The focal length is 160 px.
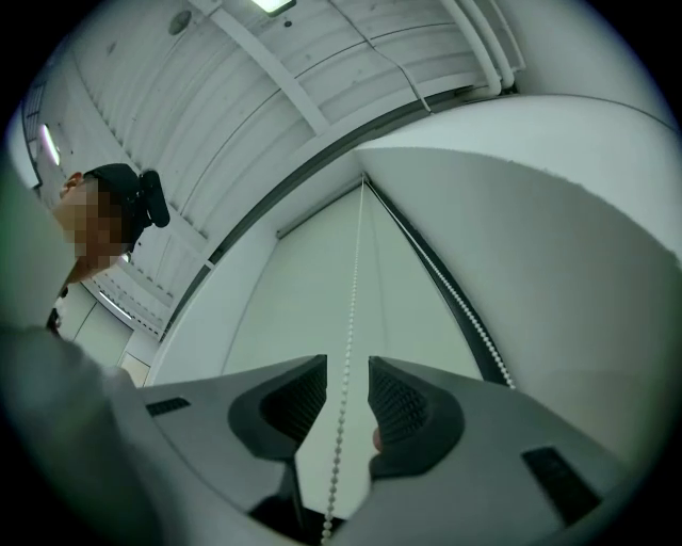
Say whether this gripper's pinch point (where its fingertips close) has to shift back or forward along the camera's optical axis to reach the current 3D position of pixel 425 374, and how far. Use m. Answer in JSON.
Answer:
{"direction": "back", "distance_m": 0.040}

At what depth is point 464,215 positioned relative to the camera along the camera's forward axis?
154 millimetres

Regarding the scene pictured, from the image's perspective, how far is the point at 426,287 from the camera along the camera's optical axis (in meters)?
0.281

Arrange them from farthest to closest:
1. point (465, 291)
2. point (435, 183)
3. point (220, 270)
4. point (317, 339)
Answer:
point (220, 270), point (317, 339), point (465, 291), point (435, 183)

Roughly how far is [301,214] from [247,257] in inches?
18.89

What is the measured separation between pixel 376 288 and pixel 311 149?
109.2 centimetres

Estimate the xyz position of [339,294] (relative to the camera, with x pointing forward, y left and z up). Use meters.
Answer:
(0.395, 0.009, -0.055)

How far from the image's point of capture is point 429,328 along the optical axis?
0.229 meters

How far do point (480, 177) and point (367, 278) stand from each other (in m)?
0.302

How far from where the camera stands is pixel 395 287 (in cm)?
31.9

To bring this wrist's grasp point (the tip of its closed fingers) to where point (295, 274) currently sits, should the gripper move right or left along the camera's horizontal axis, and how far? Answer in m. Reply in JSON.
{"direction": "left", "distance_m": 0.174}

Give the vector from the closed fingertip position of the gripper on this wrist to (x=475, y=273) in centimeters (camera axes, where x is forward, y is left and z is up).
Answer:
(8.4, -19.4, 5.2)

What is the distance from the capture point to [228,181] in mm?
1164

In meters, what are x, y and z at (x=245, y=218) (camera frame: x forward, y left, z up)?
(1.385, 0.949, 0.531)

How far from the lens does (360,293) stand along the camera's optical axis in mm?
358

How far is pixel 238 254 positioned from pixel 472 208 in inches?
38.30

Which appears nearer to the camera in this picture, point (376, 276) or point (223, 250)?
point (376, 276)

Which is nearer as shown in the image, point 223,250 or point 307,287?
point 307,287

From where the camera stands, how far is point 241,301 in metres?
0.695

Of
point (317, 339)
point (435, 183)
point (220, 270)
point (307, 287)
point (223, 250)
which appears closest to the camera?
point (435, 183)

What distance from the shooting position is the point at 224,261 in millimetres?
701

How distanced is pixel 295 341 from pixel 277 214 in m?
1.016

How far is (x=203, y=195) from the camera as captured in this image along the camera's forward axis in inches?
47.50

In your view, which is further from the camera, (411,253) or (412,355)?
(411,253)

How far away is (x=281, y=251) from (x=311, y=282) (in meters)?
0.514

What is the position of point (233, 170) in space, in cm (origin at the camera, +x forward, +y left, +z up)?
(110.9, 95.5, 89.7)

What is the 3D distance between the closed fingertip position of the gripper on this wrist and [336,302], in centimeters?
28.0
